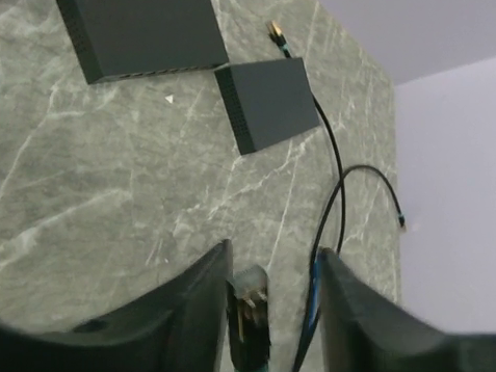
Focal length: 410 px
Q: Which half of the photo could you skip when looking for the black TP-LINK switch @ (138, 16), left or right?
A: right
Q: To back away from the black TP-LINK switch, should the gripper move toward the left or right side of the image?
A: right
